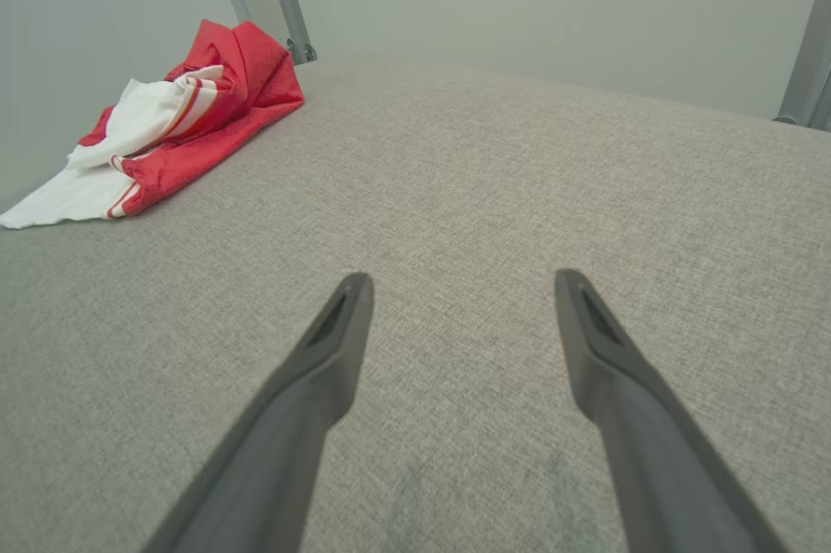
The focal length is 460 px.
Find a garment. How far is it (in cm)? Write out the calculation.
Position in the image: (180, 121)
Edge pixels: (17, 228), (279, 43)
Span in the image = √((279 − 17)² + (228 − 43)²) = 321 px
Real span ≈ 24.4 cm
Distance from the camera = focal length × real span / span in the image = 460 × 24.4 / 321 = 35.0 cm
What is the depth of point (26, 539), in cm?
16.5
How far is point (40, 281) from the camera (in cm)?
27.5
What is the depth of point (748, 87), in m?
0.566
